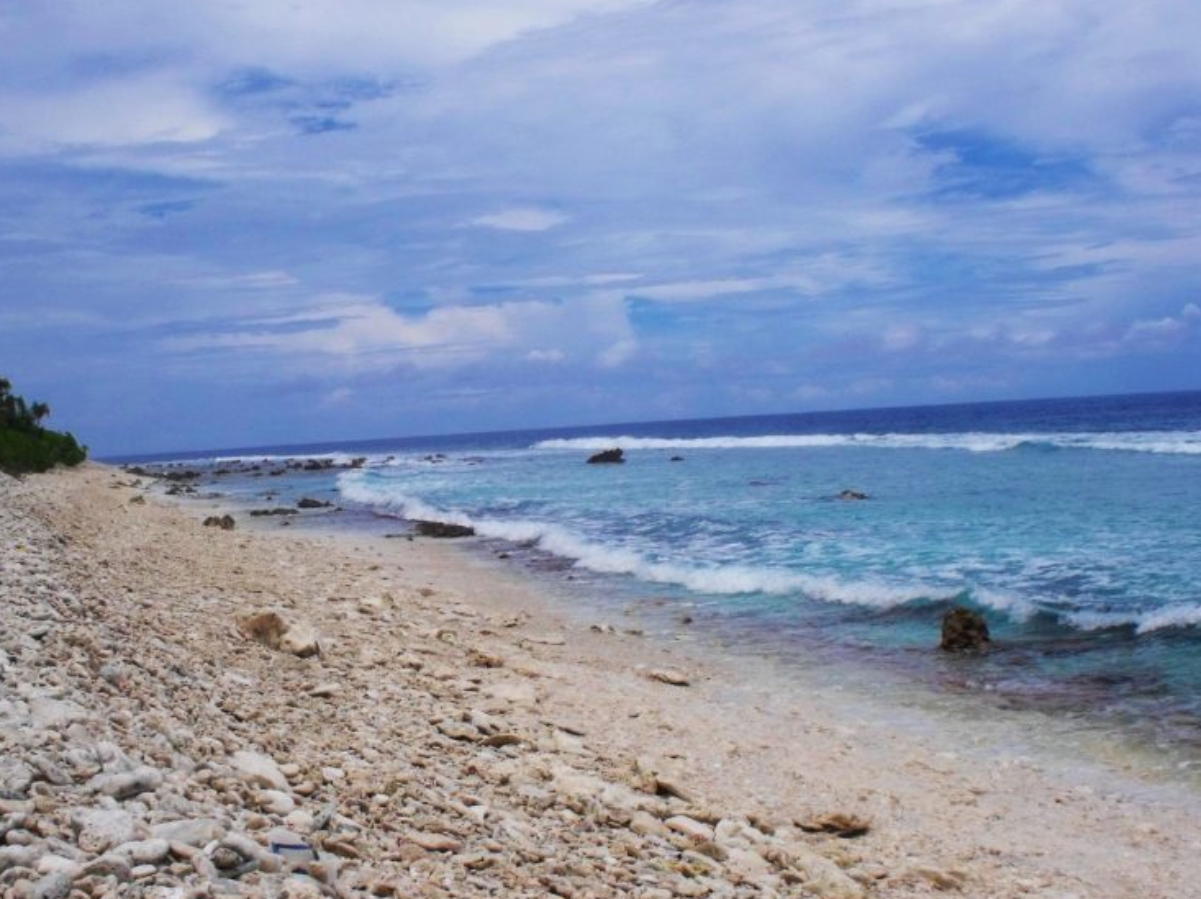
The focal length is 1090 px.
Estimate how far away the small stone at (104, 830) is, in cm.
441.4
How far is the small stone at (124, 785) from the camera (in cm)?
492.2
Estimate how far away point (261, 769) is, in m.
5.99
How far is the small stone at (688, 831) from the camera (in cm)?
661.7
